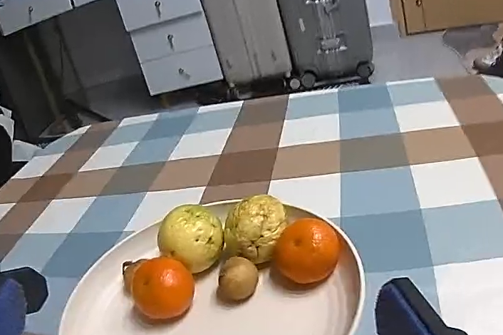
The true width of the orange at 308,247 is 4.2 centimeters.
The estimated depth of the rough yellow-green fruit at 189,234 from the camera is 31.0 centimeters.
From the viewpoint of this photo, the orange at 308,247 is 27.2 centimeters away.
